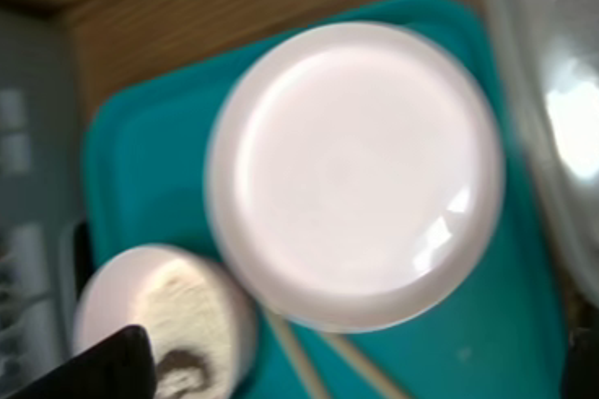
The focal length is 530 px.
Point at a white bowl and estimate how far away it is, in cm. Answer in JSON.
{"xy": [354, 171], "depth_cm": 33.5}
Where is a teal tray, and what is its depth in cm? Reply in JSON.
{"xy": [474, 357], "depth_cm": 30.7}
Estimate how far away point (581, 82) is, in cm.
29.4
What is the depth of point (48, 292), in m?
0.35
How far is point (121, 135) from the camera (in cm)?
39.9
